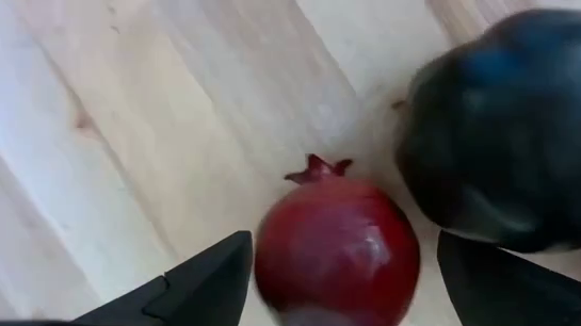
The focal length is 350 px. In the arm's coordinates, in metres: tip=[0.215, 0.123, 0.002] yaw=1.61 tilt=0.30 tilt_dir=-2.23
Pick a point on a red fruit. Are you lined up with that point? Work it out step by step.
Red fruit: at (337, 266)
Spot straight below the gripper: (353, 248)
Error right in the image ~ -0.001 m
Error up in the image ~ 0.003 m
Image right, in the arm's axes = (cos(yaw), sin(yaw)) = (cos(1.61), sin(1.61)) = (-0.039, 0.999)
Image up, in the arm's axes = (-sin(yaw), cos(yaw)) = (-0.999, -0.039)
Move = error right * image right + error up * image up = -0.001 * (-0.039, 0.999) + 0.003 * (-0.999, -0.039) = (-0.003, -0.001) m
Target = tip + move = (0.215, 0.123) + (-0.003, -0.001) = (0.212, 0.122) m
Length of the move = sqrt((-0.003)**2 + (-0.001)**2) = 0.003 m
Lined up (within 0.02 m)? 0.003 < 0.02, so yes
